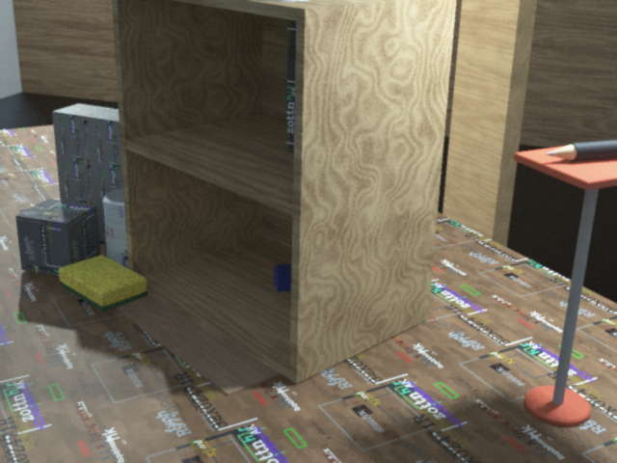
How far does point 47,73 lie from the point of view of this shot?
Roughly 204.6 in.
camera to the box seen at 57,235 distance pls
Approximately 45.2 in.
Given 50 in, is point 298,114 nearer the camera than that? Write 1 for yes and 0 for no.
1
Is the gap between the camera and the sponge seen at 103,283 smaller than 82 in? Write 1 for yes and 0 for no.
1
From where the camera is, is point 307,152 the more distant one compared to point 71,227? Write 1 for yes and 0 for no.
0
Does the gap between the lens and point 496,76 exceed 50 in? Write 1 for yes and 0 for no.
1
